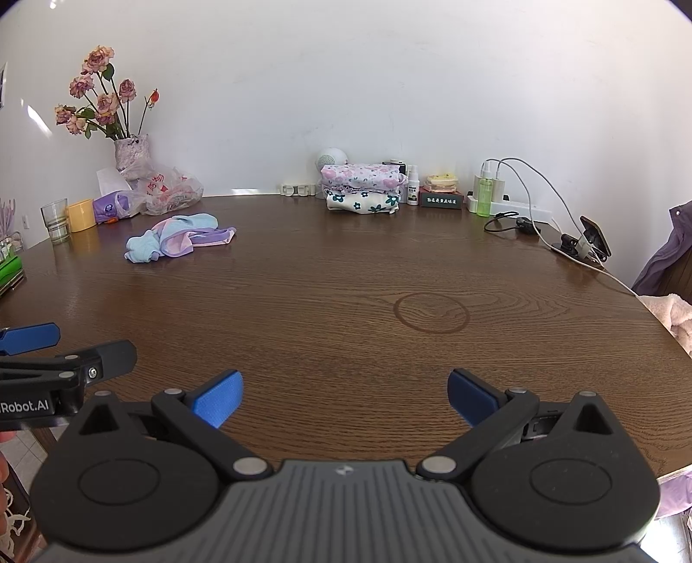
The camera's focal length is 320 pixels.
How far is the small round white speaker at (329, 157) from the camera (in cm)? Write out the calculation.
Actual size: about 7.7 cm
Opposite edges: (315, 162), (345, 153)
Apparent size = sqrt((345 - 315)^2 + (162 - 153)^2) = 31 px
Depth = focal length * actual size / apparent size = 320 * 7.7 / 31 = 79.5 cm
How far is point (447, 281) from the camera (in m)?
0.375
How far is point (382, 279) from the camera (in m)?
0.381
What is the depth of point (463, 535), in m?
0.037
